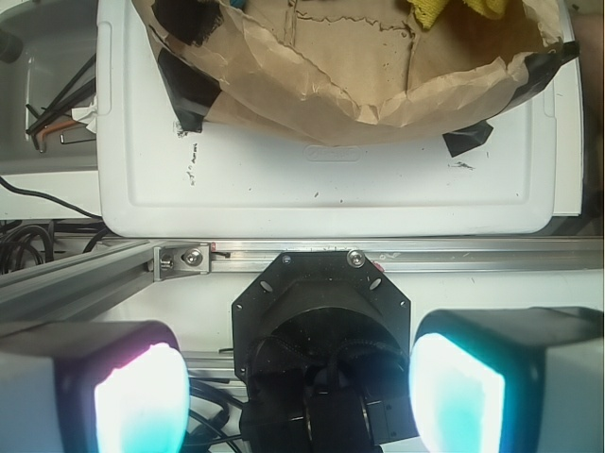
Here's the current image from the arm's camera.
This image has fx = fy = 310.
Depth to the point at x=331, y=189, please. -> About 26.1 cm
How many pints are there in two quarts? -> Four pints
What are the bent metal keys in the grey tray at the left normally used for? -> Turning hex socket screws
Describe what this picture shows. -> An open brown paper bag with black tape on it sits on a white plastic lid, with metal rails, a black mount, cables and two glowing gripper fingers below it.
is the camera less than 60 cm away from the point at x=480, y=187
True or false? -> True
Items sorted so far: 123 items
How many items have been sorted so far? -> 123 items
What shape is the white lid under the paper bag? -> Rectangular with rounded corners
